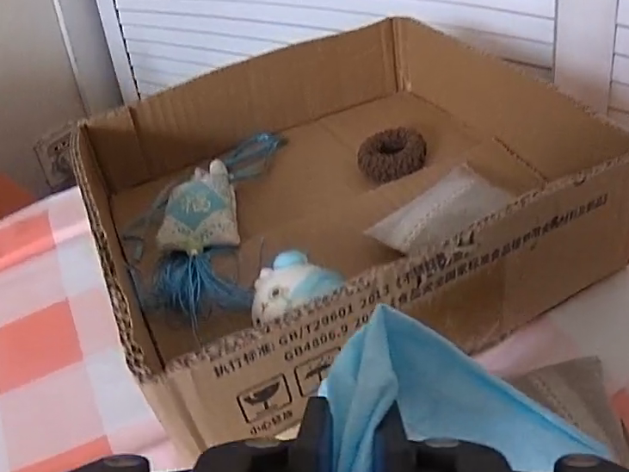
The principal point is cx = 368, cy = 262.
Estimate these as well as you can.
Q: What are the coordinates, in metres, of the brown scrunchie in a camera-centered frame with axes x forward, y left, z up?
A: (0.411, -0.025, 0.071)
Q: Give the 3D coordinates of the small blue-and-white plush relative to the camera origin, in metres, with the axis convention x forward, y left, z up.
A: (0.271, 0.027, -0.010)
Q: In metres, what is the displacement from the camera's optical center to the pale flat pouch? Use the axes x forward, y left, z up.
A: (0.336, -0.045, 0.028)
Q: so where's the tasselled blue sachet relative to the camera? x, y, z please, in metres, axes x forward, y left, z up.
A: (0.352, 0.089, 0.023)
